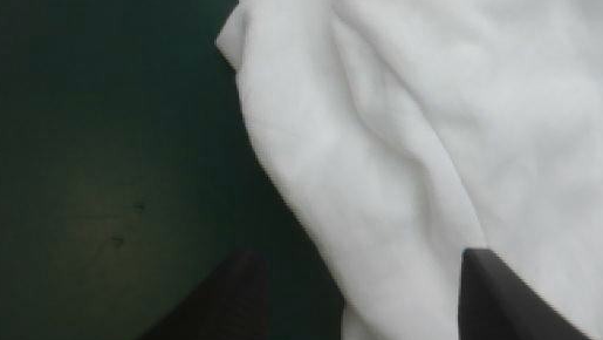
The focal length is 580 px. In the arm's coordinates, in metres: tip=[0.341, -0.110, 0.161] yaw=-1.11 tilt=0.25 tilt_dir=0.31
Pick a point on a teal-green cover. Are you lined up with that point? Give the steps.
Teal-green cover: pixel (98, 120)
Going straight down, the gripper lands at: (355, 192)
Gap right in the image ~ -0.093 m
Gap up in the image ~ 0.029 m
Image right, in the arm's axes = (cos(yaw), sin(yaw)) = (cos(-1.11), sin(-1.11)) = (0.445, -0.896)
Image up, in the arm's axes = (-sin(yaw), cos(yaw)) = (0.896, 0.445)
Move = gap right * image right + gap up * image up = -0.093 * (0.445, -0.896) + 0.029 * (0.896, 0.445) = (-0.015, 0.096) m
New position = tip + move = (0.341, -0.110) + (-0.015, 0.096) = (0.326, -0.014) m
Length of the move = sqrt((-0.015)**2 + 0.096**2) = 0.097 m
Lined up (within 0.02 m)? 0.097 >= 0.02, so no
